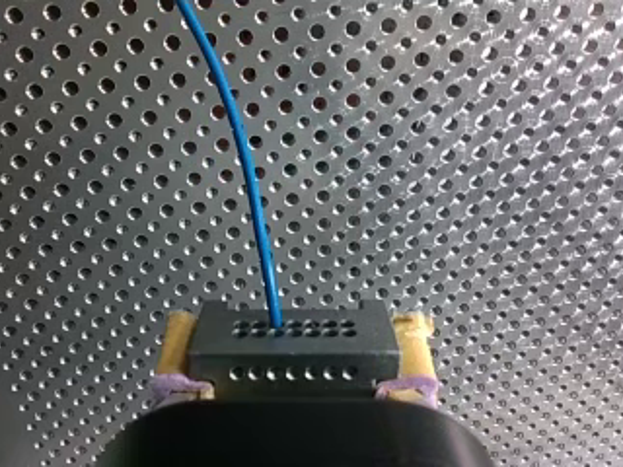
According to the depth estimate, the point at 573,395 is 50 centimetres from the camera.
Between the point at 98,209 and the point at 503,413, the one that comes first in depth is the point at 98,209.
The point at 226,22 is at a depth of 33 centimetres.
